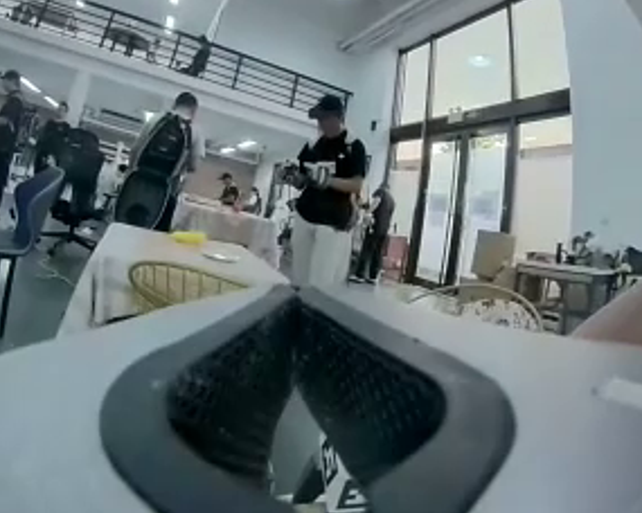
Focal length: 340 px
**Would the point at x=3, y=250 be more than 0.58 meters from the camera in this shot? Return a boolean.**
true

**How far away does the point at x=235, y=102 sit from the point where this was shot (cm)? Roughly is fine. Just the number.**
540

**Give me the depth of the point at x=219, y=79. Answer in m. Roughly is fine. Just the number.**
5.63

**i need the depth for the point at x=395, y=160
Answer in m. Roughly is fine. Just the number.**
5.88

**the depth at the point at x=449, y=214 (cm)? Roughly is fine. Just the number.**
491

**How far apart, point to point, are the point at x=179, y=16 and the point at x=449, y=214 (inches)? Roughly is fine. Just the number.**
289

